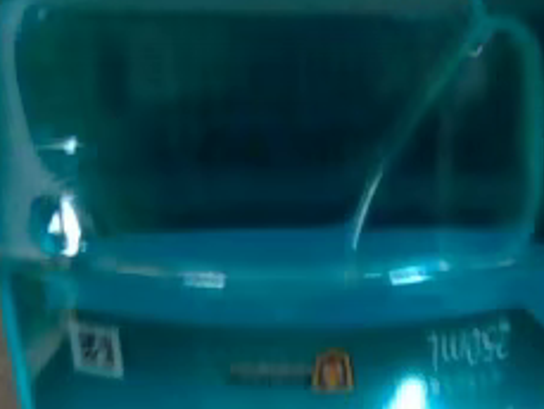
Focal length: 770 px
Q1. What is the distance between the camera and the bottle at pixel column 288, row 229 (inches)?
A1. ~2.8 in

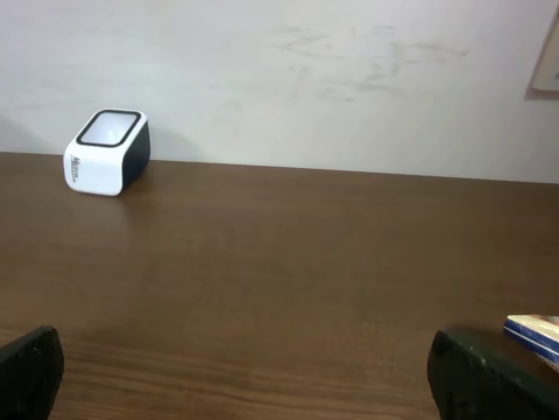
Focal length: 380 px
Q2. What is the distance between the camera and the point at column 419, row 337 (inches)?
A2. ~13.0 in

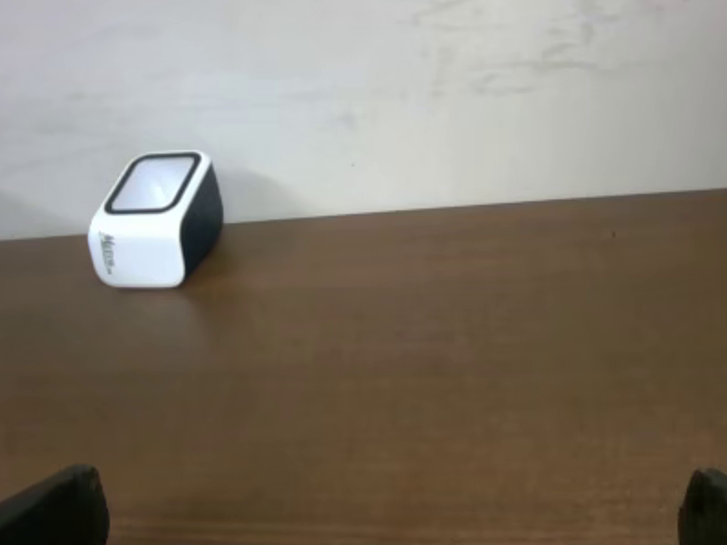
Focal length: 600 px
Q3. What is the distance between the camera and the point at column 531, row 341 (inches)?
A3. ~16.0 in

